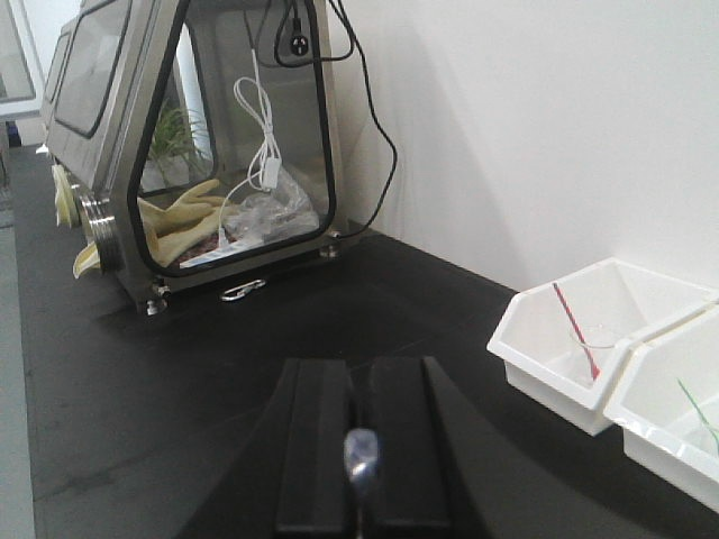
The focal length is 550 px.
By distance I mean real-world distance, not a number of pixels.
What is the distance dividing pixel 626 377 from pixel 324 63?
2.489ft

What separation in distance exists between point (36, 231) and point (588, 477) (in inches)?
61.94

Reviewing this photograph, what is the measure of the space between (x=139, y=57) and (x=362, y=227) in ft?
1.957

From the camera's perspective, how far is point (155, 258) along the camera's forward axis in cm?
98.2

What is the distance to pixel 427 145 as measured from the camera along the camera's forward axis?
1.077 meters

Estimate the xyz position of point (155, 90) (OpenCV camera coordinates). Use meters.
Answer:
(-0.314, -0.249, 0.854)

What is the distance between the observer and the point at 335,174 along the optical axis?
1134 mm

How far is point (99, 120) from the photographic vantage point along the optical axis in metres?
0.955

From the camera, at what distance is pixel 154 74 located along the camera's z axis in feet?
2.761

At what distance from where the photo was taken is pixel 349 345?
0.847 m

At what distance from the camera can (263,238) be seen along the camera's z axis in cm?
113.5

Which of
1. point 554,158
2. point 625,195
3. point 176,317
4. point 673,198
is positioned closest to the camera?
point 673,198

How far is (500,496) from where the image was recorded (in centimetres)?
7.2

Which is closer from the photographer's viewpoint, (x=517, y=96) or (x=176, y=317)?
(x=517, y=96)

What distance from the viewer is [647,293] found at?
74.0 centimetres

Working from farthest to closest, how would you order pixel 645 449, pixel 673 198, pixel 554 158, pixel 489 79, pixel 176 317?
pixel 176 317 > pixel 489 79 > pixel 554 158 > pixel 673 198 > pixel 645 449

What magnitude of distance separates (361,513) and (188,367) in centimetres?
80.6

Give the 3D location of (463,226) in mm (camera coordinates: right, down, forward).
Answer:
(194, -50, 1052)

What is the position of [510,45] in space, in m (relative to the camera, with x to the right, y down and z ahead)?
(0.225, -0.313, 0.842)

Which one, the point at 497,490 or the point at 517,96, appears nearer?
the point at 497,490

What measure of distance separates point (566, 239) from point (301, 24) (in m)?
0.600

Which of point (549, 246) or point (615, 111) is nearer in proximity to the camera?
point (615, 111)

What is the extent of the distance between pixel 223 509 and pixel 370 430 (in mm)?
27
